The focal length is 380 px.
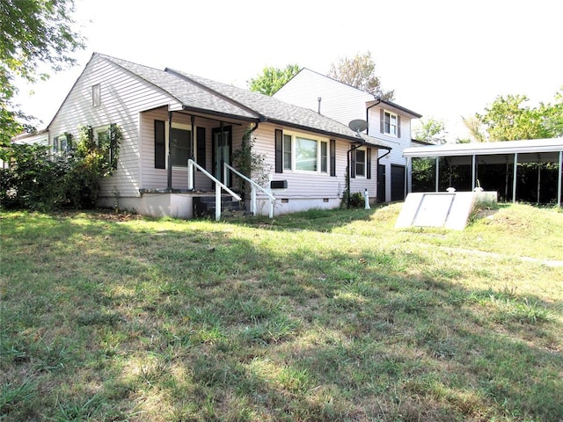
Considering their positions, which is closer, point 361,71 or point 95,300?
point 95,300

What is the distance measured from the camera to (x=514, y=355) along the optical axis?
8.51ft

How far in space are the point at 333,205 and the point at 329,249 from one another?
30.4 ft

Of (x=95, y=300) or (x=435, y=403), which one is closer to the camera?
(x=435, y=403)

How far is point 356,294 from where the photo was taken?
12.4ft

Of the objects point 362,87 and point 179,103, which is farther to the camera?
point 362,87

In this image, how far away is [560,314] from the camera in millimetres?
3416

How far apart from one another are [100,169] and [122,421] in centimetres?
1117

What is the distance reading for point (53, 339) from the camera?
2.66 m

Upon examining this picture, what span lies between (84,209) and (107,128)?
8.86 ft

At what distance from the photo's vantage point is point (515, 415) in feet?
6.44

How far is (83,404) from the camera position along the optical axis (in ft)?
6.41

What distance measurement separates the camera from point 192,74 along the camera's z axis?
1488 cm

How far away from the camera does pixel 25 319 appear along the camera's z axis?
2984 mm

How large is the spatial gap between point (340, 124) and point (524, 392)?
16.6 m

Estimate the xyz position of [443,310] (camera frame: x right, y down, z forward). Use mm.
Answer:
(1468, 903, 3426)

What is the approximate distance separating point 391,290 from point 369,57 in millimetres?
34515

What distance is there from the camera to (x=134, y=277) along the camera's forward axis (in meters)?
4.17

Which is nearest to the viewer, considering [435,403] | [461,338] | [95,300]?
[435,403]

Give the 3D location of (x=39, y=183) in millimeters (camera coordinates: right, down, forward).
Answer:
(-7180, -821, 11219)

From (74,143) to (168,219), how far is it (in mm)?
6103

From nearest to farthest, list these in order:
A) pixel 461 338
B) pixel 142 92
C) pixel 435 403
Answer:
pixel 435 403 → pixel 461 338 → pixel 142 92

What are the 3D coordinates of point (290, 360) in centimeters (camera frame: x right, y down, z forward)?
(6, 97, 245)
